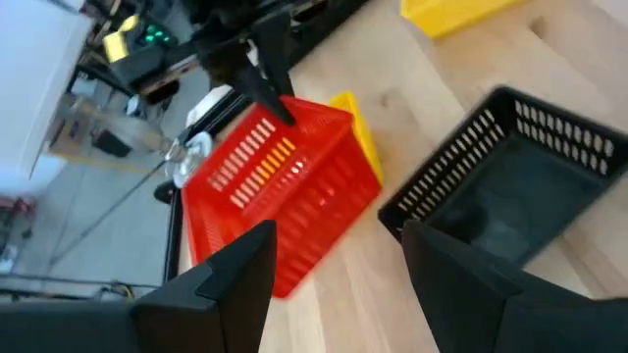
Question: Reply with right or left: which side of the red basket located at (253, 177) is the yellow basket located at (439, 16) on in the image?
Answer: Right

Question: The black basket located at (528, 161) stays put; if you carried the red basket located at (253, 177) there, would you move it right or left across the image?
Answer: Right

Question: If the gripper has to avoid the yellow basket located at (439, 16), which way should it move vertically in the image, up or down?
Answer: Down

